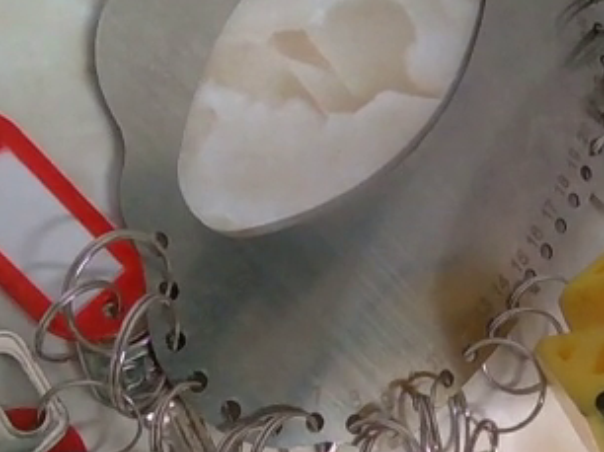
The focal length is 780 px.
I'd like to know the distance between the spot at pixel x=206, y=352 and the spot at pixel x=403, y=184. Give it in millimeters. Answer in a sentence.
The distance of the spot at pixel x=206, y=352 from the spot at pixel x=403, y=184 is about 65 mm.
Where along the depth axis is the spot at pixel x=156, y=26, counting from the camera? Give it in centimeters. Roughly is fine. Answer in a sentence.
From the viewpoint of this photo, the spot at pixel x=156, y=26 is 17 cm away.
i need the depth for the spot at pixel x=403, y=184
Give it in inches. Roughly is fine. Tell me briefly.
The depth of the spot at pixel x=403, y=184 is 7 in.
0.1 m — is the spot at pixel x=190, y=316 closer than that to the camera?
nope
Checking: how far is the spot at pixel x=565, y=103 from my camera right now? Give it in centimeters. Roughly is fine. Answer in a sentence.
The range from the camera to the spot at pixel x=565, y=103 is 22 cm.
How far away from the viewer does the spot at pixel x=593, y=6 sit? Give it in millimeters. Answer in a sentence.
The camera is separated from the spot at pixel x=593, y=6 by 234 mm.
